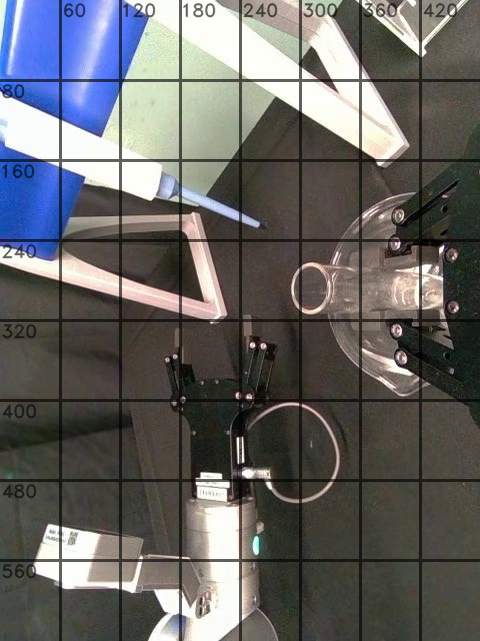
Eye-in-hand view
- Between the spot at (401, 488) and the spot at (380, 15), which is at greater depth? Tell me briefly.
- That would be the spot at (401, 488).
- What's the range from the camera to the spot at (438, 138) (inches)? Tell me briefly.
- Its depth is about 11.9 in.
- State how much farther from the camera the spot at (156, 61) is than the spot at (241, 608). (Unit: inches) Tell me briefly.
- 14.2 in more distance.
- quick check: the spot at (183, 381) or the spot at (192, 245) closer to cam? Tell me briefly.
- The spot at (183, 381) is nearer.
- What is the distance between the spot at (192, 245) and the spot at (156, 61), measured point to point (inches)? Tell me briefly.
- Around 13.4 in.
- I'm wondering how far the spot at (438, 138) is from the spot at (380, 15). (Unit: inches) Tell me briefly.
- 3.8 in
